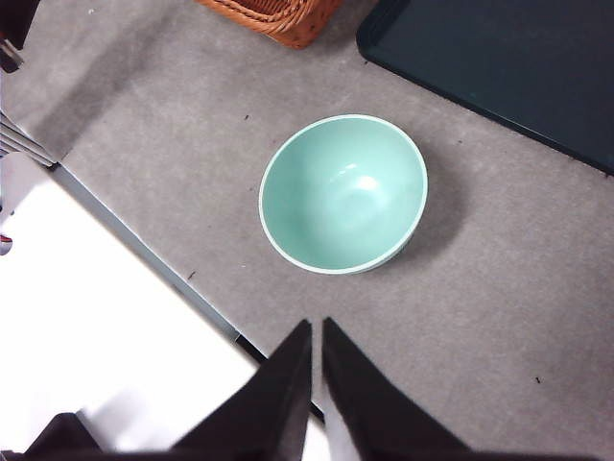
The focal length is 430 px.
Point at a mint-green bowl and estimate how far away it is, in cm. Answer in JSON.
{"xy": [344, 192], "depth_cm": 35.8}
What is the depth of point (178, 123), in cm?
44.0
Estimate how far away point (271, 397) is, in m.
0.081
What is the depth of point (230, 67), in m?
0.444
